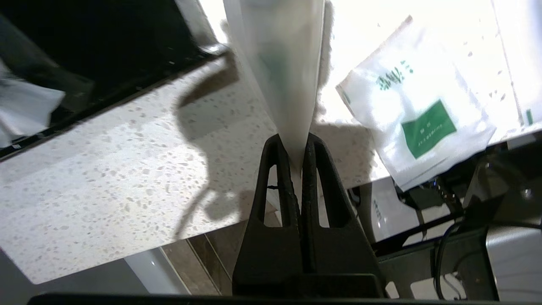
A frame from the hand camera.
**Question:** I'm trying to figure out if the point at (422, 78) or the point at (488, 244) is closer to the camera. Which?
**Answer:** The point at (422, 78).

**Question:** Give the pixel coordinates of the glossy green-labelled sachet.
**Answer:** (416, 122)

**Question:** Does this frame include the speckled stone table? Yes or no?
**Answer:** Yes.

